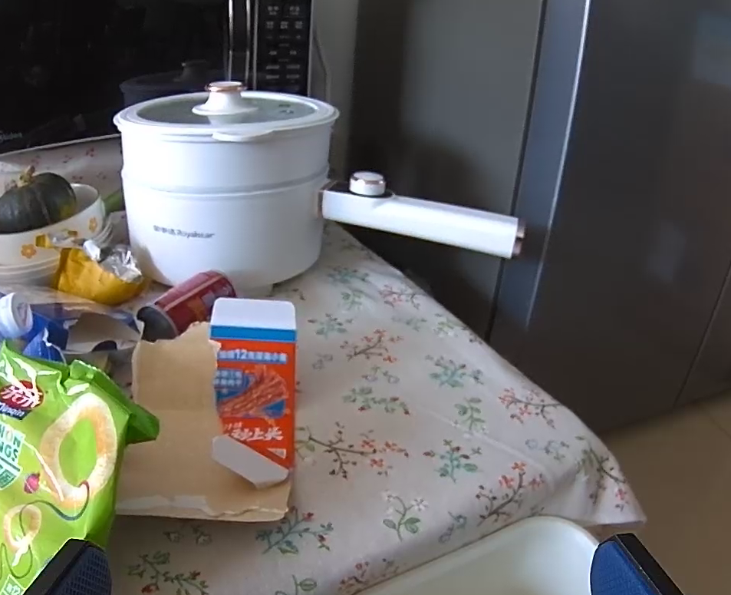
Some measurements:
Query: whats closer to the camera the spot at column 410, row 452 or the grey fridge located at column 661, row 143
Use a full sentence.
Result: Of the spot at column 410, row 452 and the grey fridge located at column 661, row 143, the one in front from the camera's view is the spot at column 410, row 452.
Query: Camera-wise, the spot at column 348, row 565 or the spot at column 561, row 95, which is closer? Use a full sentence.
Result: Between the spot at column 348, row 565 and the spot at column 561, row 95, the one closer to the camera is the spot at column 348, row 565.
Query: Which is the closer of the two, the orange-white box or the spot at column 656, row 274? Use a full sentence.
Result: From the camera's viewpoint, the closer of the orange-white box and the spot at column 656, row 274 is the orange-white box.
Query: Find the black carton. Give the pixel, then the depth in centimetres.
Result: I'd need a view that shows the black carton, and this one doesn't.
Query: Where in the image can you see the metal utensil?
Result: I can't find the metal utensil in this picture.
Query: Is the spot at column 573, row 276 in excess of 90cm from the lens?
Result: No
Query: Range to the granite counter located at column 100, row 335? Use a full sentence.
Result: I can't answer that: there isn't a granite counter in the photo.
